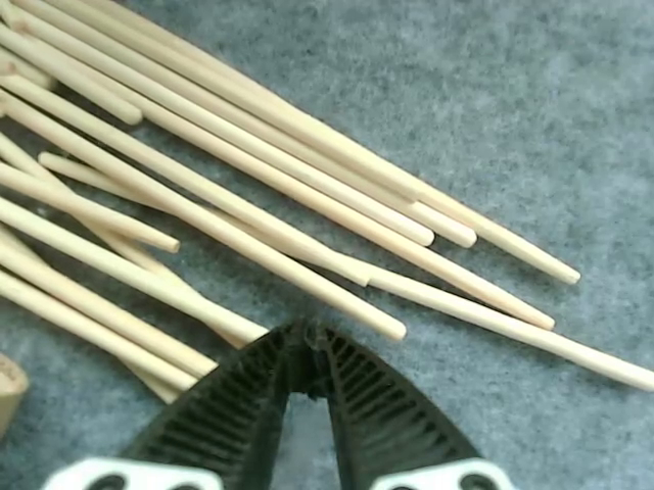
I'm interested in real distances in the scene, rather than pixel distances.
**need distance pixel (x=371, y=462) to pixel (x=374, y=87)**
approximately 11.2 centimetres

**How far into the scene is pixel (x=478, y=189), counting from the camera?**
approximately 14.3 centimetres

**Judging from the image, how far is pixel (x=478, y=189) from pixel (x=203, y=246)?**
approximately 8.6 centimetres

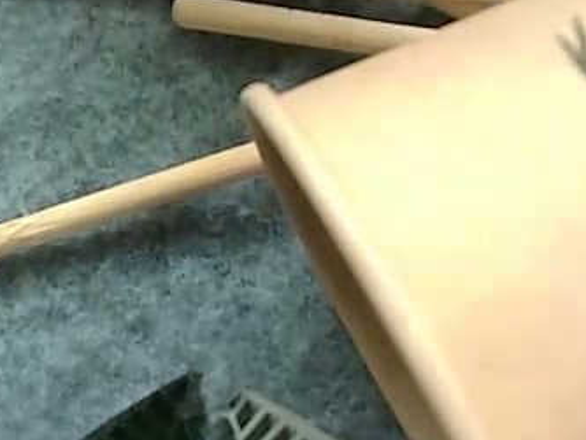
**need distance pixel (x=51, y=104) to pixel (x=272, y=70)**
approximately 4.1 centimetres

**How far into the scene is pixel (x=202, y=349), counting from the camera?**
approximately 13.6 centimetres

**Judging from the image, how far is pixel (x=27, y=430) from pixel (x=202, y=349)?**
approximately 3.4 centimetres

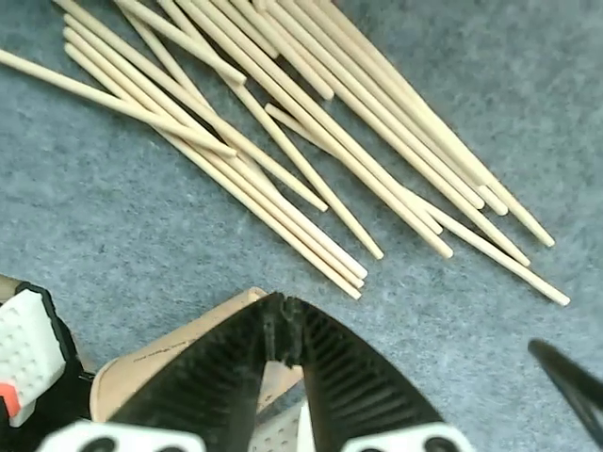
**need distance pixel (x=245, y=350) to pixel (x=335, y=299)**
approximately 14.5 centimetres

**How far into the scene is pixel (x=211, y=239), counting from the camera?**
approximately 23.4 centimetres

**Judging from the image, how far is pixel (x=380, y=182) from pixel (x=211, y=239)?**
approximately 9.7 centimetres

